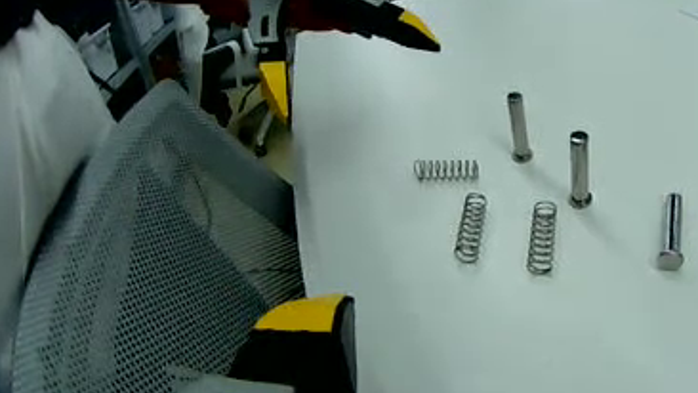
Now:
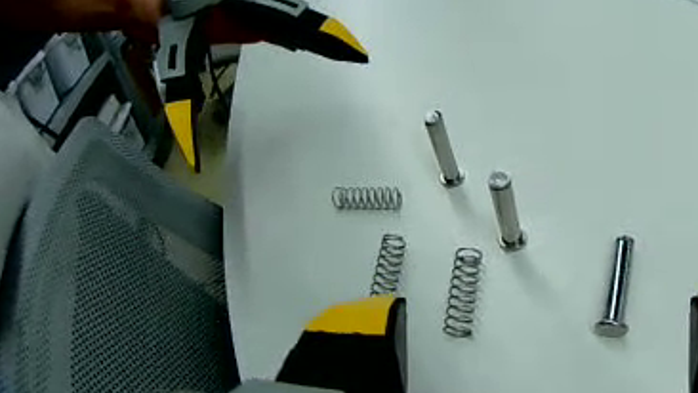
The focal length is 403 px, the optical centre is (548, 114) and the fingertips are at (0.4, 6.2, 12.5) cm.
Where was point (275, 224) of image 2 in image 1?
[352, 194]
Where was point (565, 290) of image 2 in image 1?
[627, 238]
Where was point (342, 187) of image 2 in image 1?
[422, 161]
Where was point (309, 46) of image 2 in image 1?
[386, 34]
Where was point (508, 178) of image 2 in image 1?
[586, 138]
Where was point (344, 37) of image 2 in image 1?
[420, 27]
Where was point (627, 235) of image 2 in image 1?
[676, 193]
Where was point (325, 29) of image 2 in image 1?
[403, 19]
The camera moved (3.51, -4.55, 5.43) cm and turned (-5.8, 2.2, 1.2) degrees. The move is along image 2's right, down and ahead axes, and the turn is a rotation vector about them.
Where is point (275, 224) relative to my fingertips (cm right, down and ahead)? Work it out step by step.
Match in image 1: (352, 194)
Lens distortion: too large to triangulate
Depth ≈ 25.2 cm
Right of the camera ≈ -21.2 cm
Down from the camera ≈ 8.5 cm
Offset = (right, down, depth) - fingertips = (-21.2, 8.5, 25.2) - (0.4, 6.2, 12.5) = (-21.6, 2.3, 12.7) cm
Between the fingers? no
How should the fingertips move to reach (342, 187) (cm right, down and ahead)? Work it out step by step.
Match in image 1: (422, 161)
Lens distortion: too large to triangulate
Depth ≈ 27.1 cm
Right of the camera ≈ -15.5 cm
Down from the camera ≈ 5.5 cm
Offset = (right, down, depth) - fingertips = (-15.5, 5.5, 27.1) - (0.4, 6.2, 12.5) = (-15.9, -0.7, 14.6) cm
Between the fingers? no
